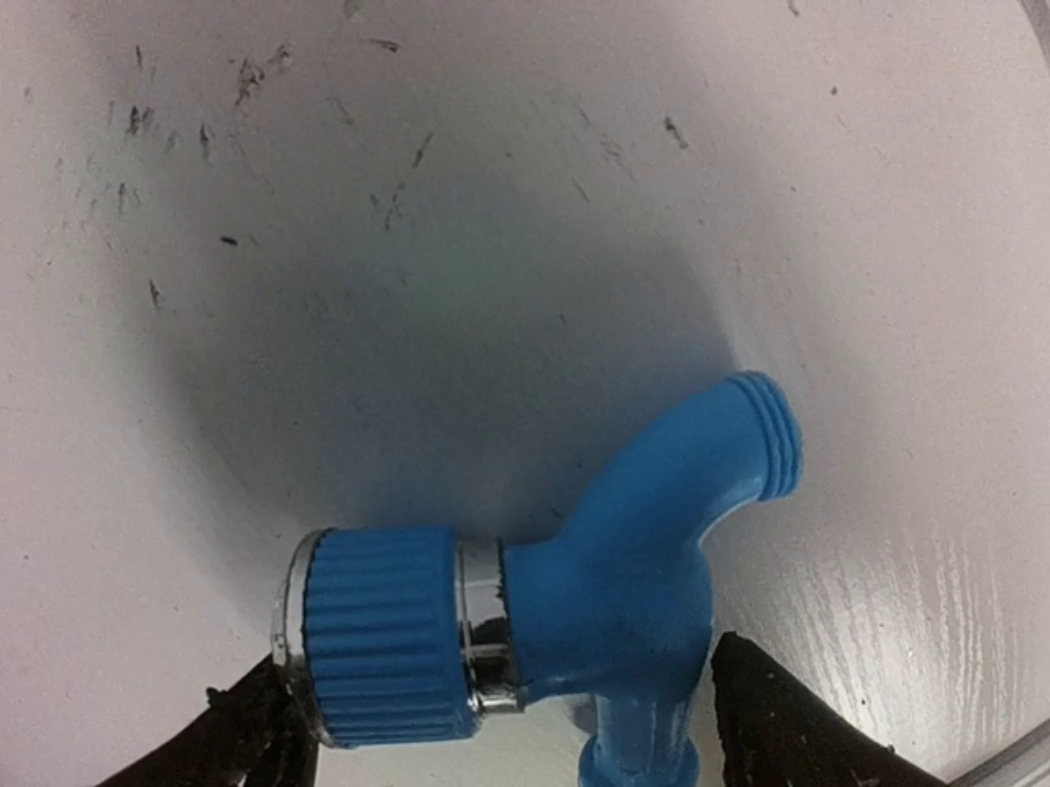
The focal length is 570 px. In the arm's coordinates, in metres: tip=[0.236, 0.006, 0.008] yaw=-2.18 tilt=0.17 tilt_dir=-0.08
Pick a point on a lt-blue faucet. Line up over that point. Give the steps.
Lt-blue faucet: pixel (417, 632)
Spot straight below the gripper: (531, 619)
Error right in the picture ≈ -0.014 m
Error up in the picture ≈ 0.024 m (measured parallel to the ground, though from here the point appears below the landing spot)
Picture right, in the arm's axes = (cos(yaw), sin(yaw)) = (cos(-2.18), sin(-2.18)) = (-0.572, -0.820)
Picture up, in the arm's axes = (-sin(yaw), cos(yaw)) = (0.820, -0.572)
Move = error right × picture right + error up × picture up = -0.014 × (-0.572, -0.820) + 0.024 × (0.820, -0.572) = (0.028, -0.002) m
New position = tip + move = (0.236, 0.006) + (0.028, -0.002) = (0.264, 0.004) m
Length of the move = √(0.028² + (-0.002)²) = 0.028 m
Lined up already (within 0.02 m)? 0.028 ≥ 0.02, so no
